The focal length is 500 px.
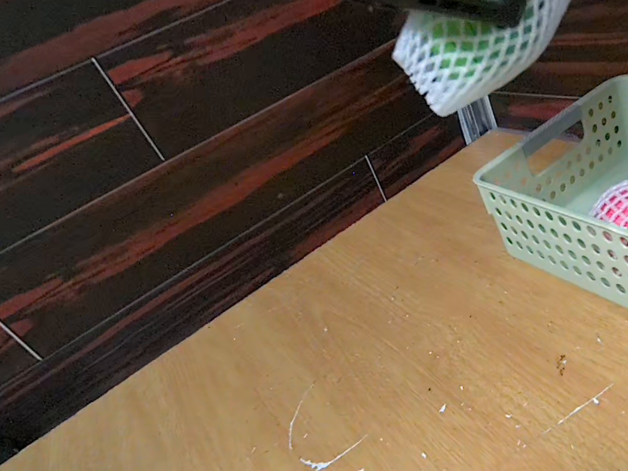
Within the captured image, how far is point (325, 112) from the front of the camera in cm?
76.2

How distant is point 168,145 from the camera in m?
0.713

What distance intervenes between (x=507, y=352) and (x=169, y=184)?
491mm

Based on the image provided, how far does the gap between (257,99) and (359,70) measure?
146mm

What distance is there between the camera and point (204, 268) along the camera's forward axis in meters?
0.758

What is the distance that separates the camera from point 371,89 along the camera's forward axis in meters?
0.776

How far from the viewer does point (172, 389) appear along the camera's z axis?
593 millimetres

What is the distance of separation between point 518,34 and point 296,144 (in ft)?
1.598

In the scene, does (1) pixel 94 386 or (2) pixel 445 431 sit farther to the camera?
(1) pixel 94 386

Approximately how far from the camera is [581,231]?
33.1cm

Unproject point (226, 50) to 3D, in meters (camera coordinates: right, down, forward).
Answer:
(-0.091, -0.204, 0.709)

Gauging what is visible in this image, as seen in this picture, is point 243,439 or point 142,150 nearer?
point 243,439

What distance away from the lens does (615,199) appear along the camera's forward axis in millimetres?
323

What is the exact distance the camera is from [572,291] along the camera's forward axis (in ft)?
1.253

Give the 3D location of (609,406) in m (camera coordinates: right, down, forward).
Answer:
(0.187, 0.102, 0.279)

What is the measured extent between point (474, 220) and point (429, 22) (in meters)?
0.290

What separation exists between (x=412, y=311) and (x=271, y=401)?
0.150 m

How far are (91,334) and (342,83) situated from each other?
43.9cm

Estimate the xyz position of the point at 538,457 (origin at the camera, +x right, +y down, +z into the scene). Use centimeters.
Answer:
(13.8, 13.0, 28.2)

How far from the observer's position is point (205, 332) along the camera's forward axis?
2.179ft

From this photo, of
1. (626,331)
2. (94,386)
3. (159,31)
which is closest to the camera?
(626,331)

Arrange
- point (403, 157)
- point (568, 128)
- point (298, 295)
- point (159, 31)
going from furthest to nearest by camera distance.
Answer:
point (403, 157) > point (159, 31) > point (298, 295) > point (568, 128)

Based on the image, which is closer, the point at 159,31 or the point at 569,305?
the point at 569,305
